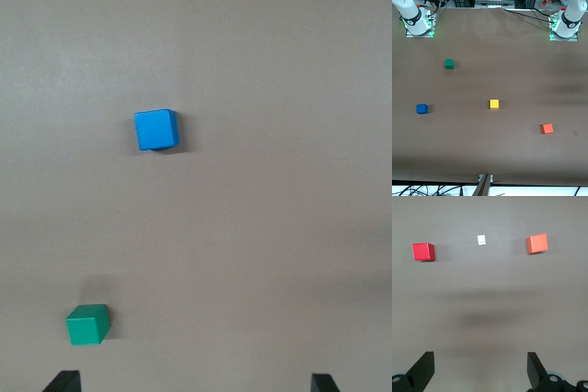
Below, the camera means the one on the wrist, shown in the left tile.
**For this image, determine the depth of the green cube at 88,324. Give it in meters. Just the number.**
0.606

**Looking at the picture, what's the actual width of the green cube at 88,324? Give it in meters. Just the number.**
0.069

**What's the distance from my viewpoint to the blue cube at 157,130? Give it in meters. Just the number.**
0.527

